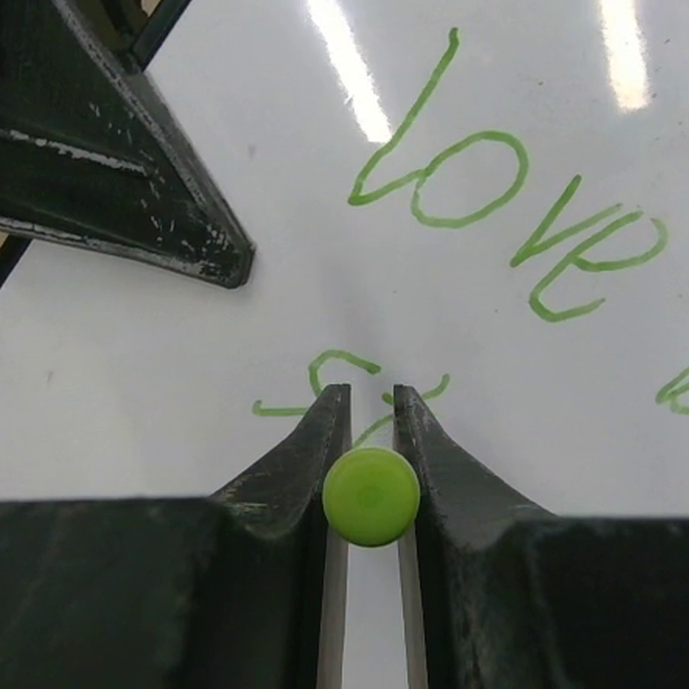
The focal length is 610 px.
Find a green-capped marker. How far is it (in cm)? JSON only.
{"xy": [372, 486], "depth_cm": 8.7}
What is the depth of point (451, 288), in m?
0.174
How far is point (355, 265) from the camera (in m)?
0.175
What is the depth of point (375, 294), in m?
0.176
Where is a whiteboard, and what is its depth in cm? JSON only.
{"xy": [593, 143], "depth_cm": 15.8}
